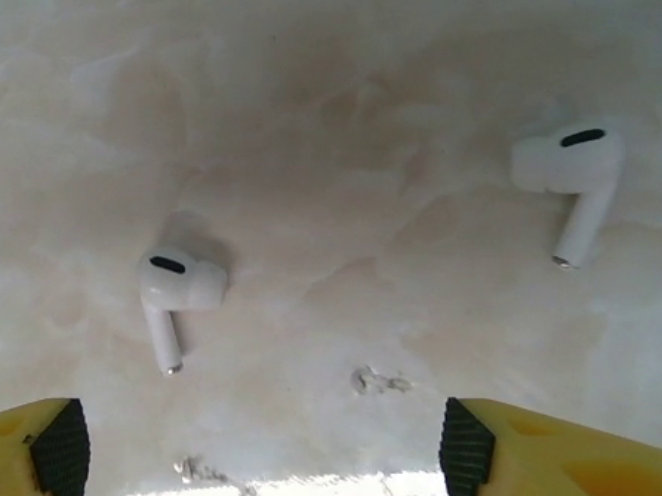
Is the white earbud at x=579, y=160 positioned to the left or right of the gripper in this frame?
right
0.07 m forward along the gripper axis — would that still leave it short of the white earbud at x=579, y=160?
no
